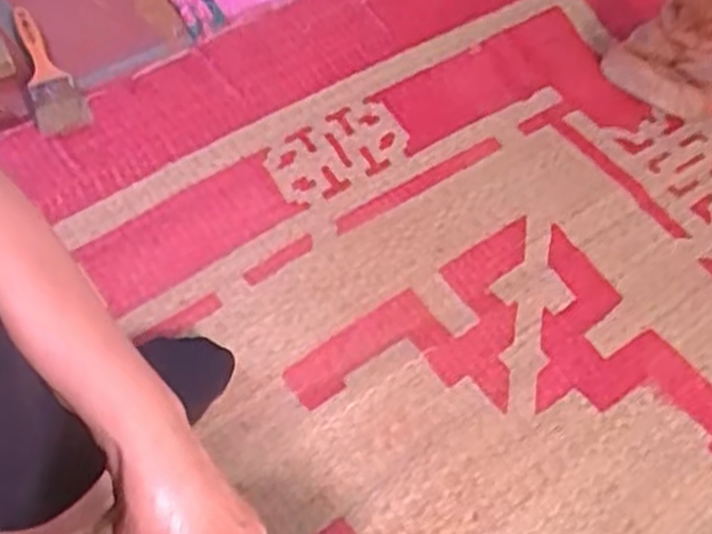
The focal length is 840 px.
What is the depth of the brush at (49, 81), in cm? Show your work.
Opposite edges: (20, 5), (63, 134)
Physical size across the view ≈ 13.0 cm
Size in the image = sqrt((63 - 20)^2 + (134 - 5)^2) = 136 px
Distance from the camera = focal length * physical size / size in the image = 840 * 13.0 / 136 = 80.3 cm
